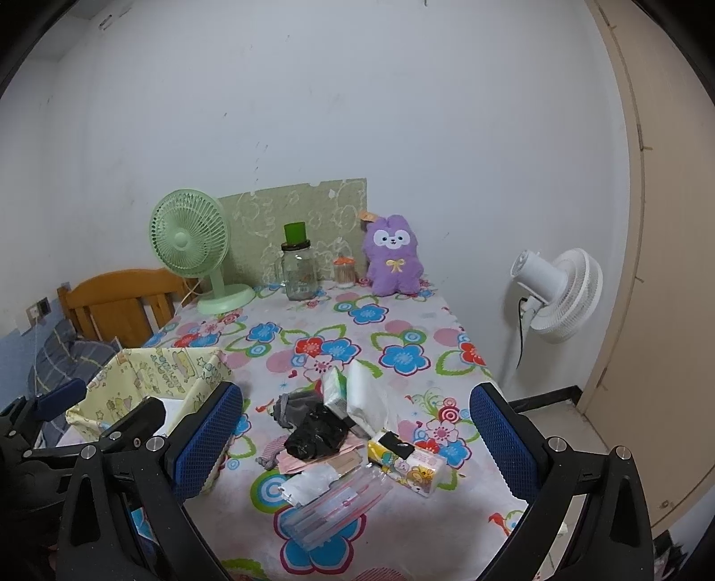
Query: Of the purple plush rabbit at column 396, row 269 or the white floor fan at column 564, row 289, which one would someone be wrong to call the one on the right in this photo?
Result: the purple plush rabbit
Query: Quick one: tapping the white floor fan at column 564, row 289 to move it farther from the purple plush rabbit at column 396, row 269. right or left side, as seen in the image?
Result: left
